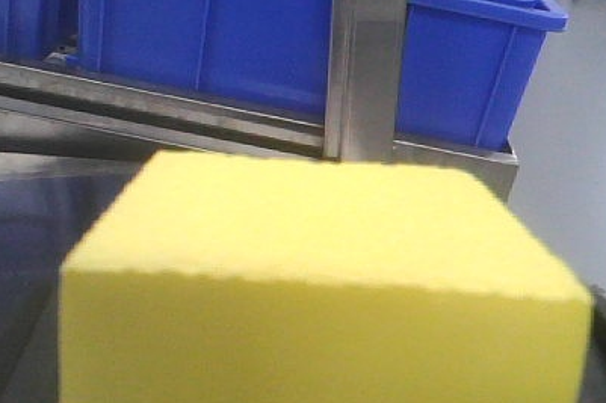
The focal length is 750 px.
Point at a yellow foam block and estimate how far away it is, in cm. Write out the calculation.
Pixel: (299, 340)
Opposite edges: (61, 335), (587, 335)
Size in the image = 587 - 61 = 526 px
Real size ≈ 5.4 cm
Distance = focal length · real size / size in the image = 750 · 5.4 / 526 = 7.7 cm
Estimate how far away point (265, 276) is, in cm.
7.3
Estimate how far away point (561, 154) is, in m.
2.666
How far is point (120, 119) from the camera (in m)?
0.727
